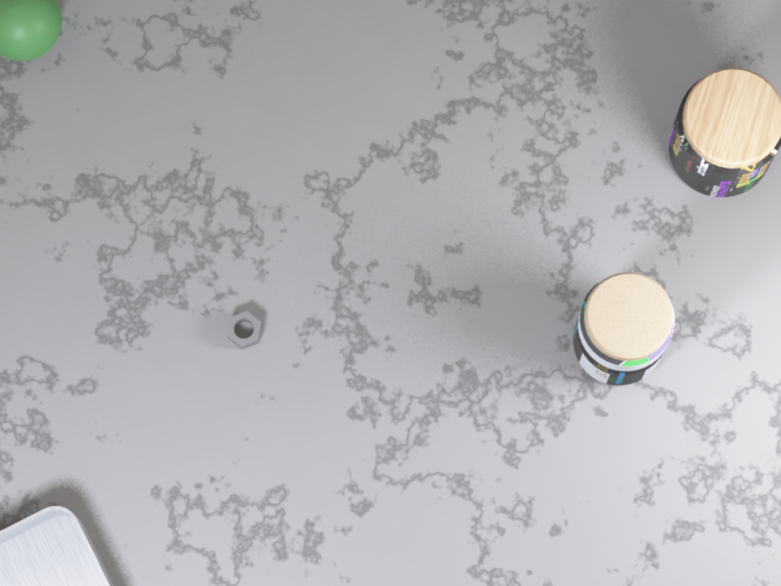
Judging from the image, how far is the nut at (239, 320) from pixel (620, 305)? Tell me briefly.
The 3D distance between the nut at (239, 320) and pixel (620, 305) comes to 0.31 m.

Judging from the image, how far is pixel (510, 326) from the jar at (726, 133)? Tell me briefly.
The 3D distance between pixel (510, 326) and the jar at (726, 133) comes to 0.24 m.

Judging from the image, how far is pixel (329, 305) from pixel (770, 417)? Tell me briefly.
The 3D distance between pixel (329, 305) and pixel (770, 417) comes to 0.36 m.

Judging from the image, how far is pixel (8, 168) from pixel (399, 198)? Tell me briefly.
The 3D distance between pixel (8, 168) and pixel (399, 198) comes to 0.32 m.

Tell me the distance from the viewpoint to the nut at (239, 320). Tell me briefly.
From where the picture was taken, the nut at (239, 320) is about 2.12 m away.

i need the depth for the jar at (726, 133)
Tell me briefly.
The camera sees the jar at (726, 133) at a depth of 2.05 m.

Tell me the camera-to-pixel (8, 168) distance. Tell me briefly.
From the lens, pixel (8, 168) is about 2.16 m away.

